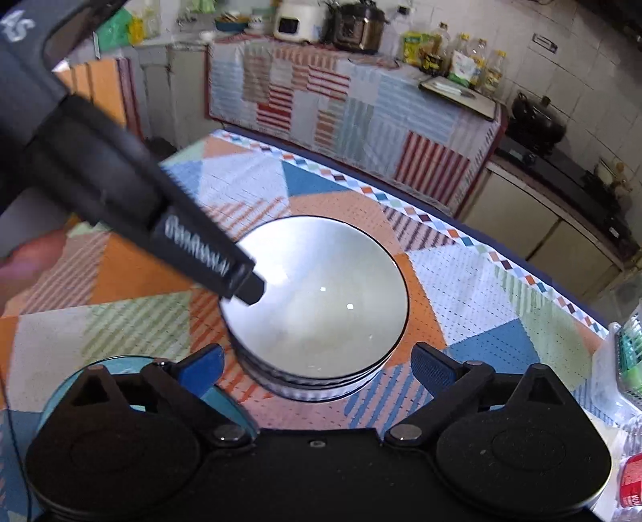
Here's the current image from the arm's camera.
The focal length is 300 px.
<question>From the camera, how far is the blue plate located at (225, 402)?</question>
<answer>Roughly 180 mm.</answer>
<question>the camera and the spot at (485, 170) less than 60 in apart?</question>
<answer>yes</answer>
